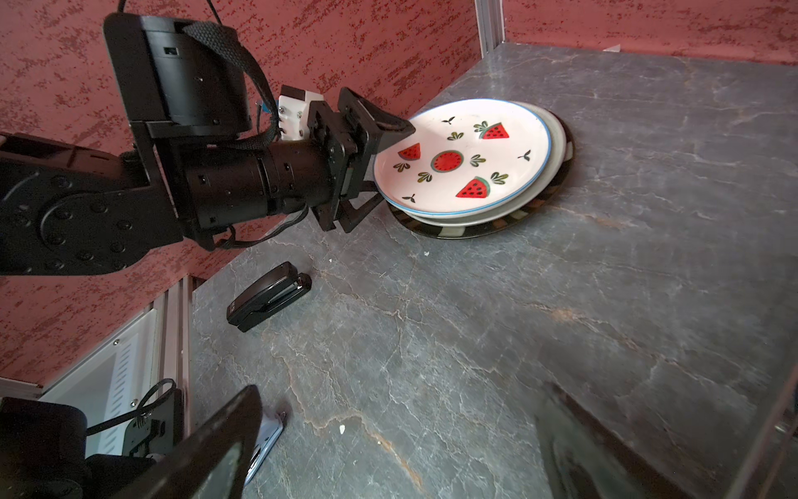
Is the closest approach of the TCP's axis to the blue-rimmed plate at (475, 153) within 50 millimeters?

no

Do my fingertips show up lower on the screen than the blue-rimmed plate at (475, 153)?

yes

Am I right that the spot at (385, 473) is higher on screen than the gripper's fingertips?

no

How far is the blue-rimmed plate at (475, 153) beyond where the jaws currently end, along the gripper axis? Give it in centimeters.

29.3

